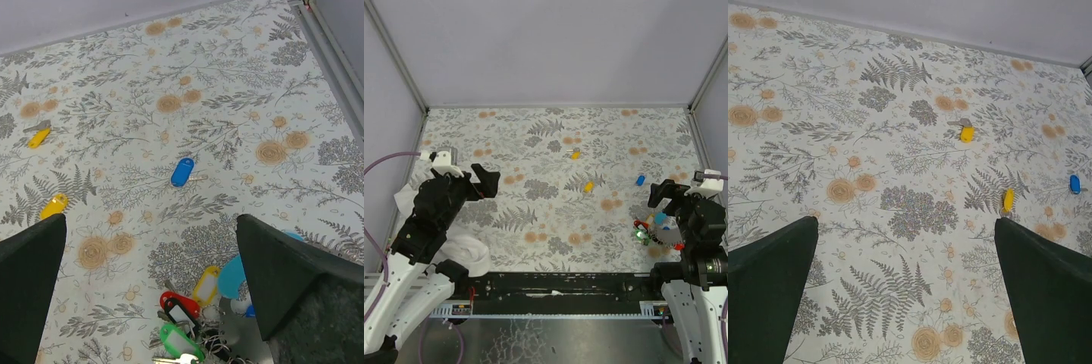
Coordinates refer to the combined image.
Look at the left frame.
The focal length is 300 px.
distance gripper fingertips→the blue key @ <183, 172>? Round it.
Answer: 28 cm
